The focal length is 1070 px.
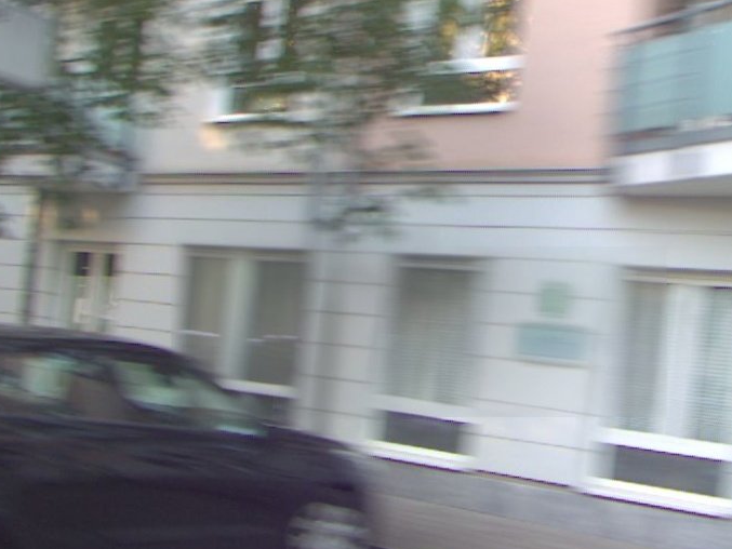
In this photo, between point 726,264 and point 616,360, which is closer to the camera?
point 726,264

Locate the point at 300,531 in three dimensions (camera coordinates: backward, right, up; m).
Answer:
(-6.79, -0.41, -1.55)

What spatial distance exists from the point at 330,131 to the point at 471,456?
340cm

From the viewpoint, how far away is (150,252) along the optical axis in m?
14.1

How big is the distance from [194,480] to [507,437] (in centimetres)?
453

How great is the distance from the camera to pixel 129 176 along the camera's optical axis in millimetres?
14401

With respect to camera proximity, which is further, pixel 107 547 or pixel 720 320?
pixel 720 320

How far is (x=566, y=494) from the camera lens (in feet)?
30.9

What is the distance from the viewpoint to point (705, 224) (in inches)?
350

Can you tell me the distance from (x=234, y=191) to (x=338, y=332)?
7.87ft

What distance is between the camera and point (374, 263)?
11490mm

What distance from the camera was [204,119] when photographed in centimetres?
1376

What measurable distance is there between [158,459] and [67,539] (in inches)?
25.2

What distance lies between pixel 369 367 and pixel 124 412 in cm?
552

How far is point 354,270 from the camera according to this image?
460 inches

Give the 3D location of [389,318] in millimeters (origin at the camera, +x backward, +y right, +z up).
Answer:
(-11499, 270, -443)

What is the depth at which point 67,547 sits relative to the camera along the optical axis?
557 cm

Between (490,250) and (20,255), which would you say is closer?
(490,250)

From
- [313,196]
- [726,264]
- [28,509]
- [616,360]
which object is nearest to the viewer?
[28,509]

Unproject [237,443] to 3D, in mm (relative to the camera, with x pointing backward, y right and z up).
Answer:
(-6512, -735, -964)

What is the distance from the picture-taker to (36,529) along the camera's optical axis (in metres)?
5.38

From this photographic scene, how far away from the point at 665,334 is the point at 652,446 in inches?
38.5

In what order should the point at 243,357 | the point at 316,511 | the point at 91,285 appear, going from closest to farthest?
the point at 316,511 < the point at 243,357 < the point at 91,285
